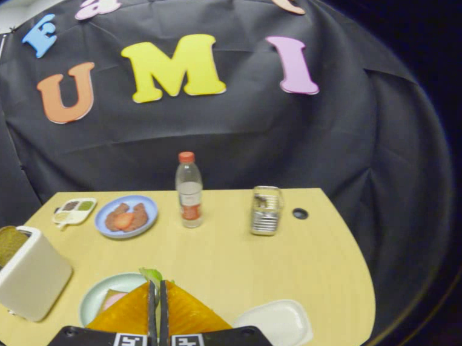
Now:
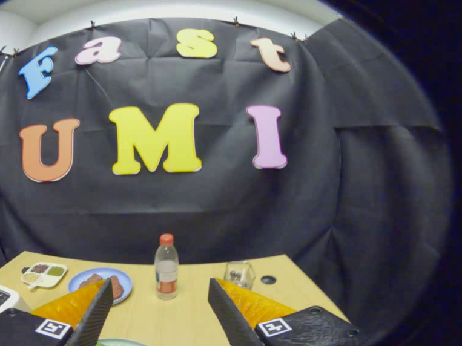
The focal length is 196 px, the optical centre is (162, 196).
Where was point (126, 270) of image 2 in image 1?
[151, 195]
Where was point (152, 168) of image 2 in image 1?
[173, 93]
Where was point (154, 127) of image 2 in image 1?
[170, 56]
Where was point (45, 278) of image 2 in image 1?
[74, 215]
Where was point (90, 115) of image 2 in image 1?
[103, 56]
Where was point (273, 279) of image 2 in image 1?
[305, 214]
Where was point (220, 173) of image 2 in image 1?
[246, 95]
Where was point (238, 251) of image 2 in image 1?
[271, 179]
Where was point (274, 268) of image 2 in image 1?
[307, 202]
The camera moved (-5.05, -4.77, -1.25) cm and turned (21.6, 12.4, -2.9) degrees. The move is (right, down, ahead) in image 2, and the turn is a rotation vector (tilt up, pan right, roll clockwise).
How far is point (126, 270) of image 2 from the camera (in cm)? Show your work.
Same point in image 1: (151, 195)
Lens distortion: too large to triangulate
Estimated depth ≈ 62.4 cm
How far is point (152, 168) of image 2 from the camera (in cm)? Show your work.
Same point in image 1: (173, 93)
Lens distortion: too large to triangulate
Estimated depth ≈ 73.9 cm
